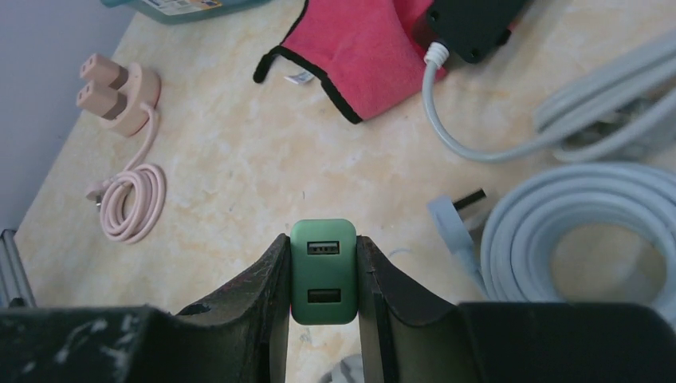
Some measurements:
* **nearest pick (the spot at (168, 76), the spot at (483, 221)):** spot at (483, 221)
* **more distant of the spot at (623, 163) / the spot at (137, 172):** spot at (137, 172)
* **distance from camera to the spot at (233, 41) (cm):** 44.0
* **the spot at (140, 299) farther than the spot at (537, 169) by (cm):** 17.5
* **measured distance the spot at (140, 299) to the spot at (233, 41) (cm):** 33.3
